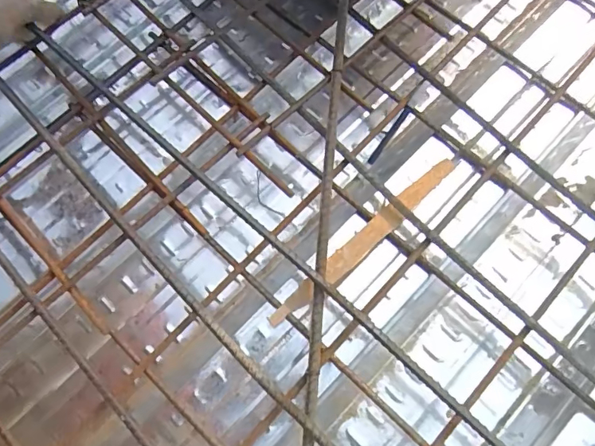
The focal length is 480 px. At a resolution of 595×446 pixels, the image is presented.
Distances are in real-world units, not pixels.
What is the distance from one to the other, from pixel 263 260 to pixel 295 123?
200 mm

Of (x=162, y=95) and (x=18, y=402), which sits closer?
(x=18, y=402)

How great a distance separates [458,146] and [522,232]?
0.144 m

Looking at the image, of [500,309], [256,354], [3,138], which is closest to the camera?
[256,354]

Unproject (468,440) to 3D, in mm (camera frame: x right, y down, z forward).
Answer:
(201, 255, 565)

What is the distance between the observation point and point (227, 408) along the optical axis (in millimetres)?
532

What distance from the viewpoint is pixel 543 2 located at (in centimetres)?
72.2

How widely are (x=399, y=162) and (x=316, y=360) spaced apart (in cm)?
28.5

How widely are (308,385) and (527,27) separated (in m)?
0.590

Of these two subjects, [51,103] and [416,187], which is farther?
[51,103]

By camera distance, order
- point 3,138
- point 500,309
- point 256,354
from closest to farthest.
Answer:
1. point 256,354
2. point 500,309
3. point 3,138

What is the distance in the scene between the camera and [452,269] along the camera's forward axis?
1.960 feet

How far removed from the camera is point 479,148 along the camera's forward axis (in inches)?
24.67

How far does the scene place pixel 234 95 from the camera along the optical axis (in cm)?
63.4

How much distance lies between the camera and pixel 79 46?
0.759 m

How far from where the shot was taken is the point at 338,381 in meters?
0.555

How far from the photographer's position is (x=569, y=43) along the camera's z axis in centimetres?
66.9

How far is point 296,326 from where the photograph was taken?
549mm

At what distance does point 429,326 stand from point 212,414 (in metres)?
0.281

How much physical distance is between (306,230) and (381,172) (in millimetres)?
128

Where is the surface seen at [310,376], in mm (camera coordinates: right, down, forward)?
(13, 162, 507)

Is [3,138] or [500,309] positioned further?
[3,138]

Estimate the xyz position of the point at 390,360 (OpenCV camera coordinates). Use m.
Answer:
(0.114, 0.169, 0.590)
